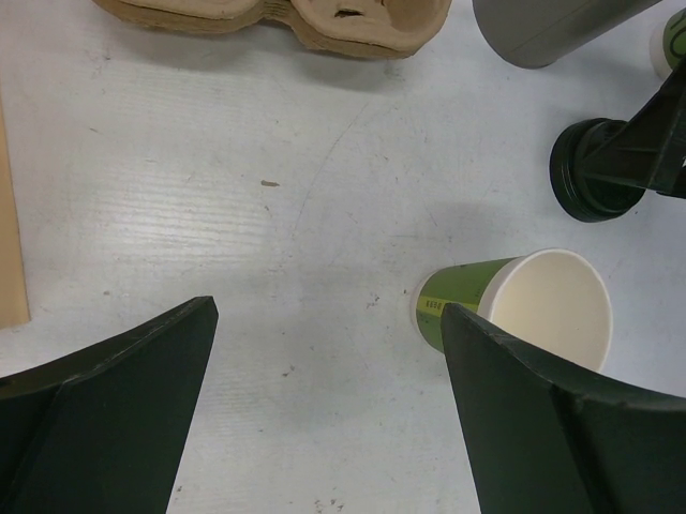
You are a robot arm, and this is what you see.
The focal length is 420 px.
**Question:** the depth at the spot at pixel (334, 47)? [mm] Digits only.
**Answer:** 255

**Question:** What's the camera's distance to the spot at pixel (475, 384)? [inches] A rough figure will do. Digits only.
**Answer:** 4

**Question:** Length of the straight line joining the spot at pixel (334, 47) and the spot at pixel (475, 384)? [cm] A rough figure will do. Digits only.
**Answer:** 22

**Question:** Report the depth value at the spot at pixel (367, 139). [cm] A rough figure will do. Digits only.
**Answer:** 31

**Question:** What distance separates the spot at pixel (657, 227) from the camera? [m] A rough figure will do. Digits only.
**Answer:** 0.41

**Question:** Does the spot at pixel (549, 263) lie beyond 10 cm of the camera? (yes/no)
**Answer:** Yes

